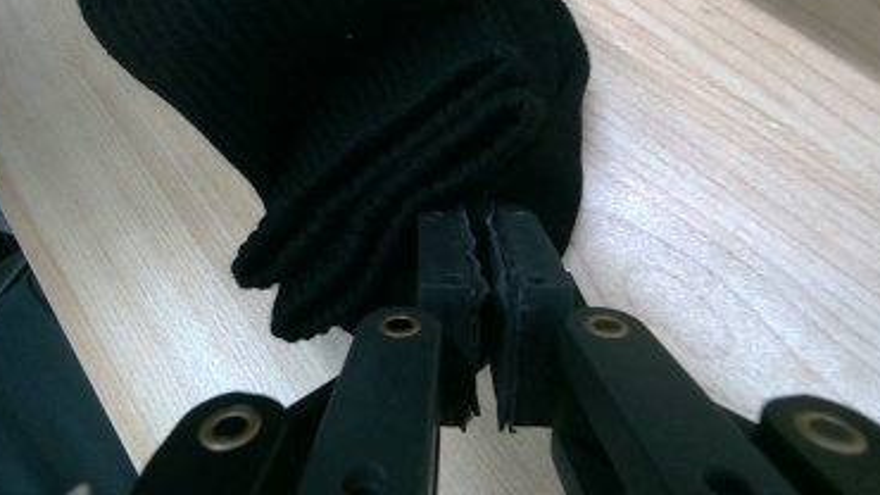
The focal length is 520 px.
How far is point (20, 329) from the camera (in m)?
0.24
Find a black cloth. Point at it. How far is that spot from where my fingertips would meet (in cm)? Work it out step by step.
Where the fingertips would meet: pixel (470, 239), depth ≈ 11.2 cm
Black cloth: pixel (362, 48), depth ≈ 9.4 cm
Forward = object depth − fingertip depth = 9.4 − 11.2 = -1.8 cm
Right of the fingertips ≈ -2.1 cm
Down from the fingertips ≈ -3.6 cm
Distance = √(forward² + right² + down²) = √((-1.8)² + (-2.1)² + (-3.6)²) = 4.5 cm
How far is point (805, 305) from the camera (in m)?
0.10
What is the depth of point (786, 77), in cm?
11.6
